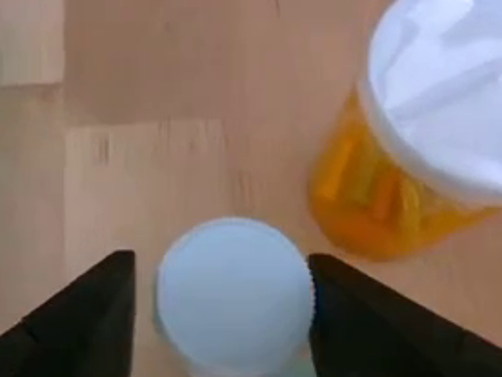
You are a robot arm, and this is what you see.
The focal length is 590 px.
Query: how wide would u say the white cap @ <233, 283> is
Result: 0.026 m
Query: How far off is the white cap @ <233, 283> from whoever took this picture?
Result: 0.098 m
